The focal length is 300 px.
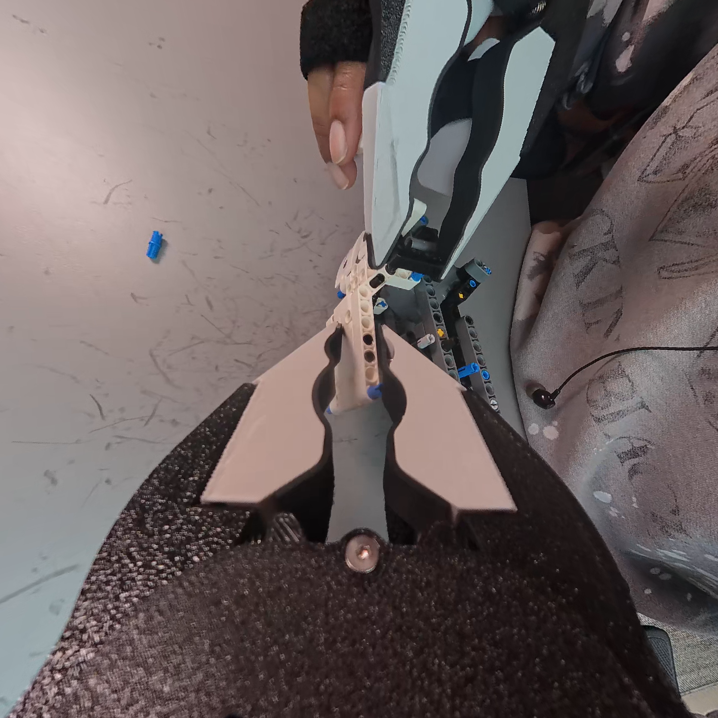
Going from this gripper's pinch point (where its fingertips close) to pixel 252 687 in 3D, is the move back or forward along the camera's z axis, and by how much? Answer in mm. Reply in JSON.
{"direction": "back", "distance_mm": 114}

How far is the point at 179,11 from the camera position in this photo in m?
0.216

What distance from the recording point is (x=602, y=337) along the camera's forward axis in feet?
0.637

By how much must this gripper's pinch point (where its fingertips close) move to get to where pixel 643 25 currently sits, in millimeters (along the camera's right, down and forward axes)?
(205, -226, 65)

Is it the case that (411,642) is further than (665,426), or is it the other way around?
(665,426)

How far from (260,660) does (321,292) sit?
18.6 cm

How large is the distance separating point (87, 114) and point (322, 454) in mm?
255

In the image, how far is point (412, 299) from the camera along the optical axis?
16.8 cm

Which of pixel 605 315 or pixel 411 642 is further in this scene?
pixel 605 315

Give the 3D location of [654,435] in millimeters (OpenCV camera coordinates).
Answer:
(166, 43, 169)

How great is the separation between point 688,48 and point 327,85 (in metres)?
0.279

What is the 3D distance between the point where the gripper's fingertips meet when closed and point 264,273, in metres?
0.086

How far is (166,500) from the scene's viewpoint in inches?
2.49

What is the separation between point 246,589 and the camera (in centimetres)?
4.7

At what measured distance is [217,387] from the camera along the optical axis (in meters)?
0.173

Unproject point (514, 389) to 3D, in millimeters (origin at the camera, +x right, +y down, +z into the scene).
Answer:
(122, 24, 236)

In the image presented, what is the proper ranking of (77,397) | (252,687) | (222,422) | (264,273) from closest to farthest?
(252,687)
(222,422)
(77,397)
(264,273)

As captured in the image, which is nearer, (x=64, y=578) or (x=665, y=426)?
(x=64, y=578)

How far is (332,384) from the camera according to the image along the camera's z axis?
0.108m

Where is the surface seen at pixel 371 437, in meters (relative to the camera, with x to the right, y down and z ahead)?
(0.008, 0.051, 0.194)

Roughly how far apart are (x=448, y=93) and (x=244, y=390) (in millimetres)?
169

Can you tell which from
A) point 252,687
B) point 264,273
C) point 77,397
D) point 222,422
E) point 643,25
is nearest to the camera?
point 252,687

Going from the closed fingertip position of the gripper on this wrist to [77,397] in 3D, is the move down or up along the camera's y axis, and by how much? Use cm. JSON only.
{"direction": "down", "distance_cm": 3.4}

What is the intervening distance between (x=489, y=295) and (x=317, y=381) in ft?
0.665

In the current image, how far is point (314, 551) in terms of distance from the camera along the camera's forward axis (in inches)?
2.04

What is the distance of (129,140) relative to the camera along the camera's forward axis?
187 mm

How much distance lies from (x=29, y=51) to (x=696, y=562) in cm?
48.3
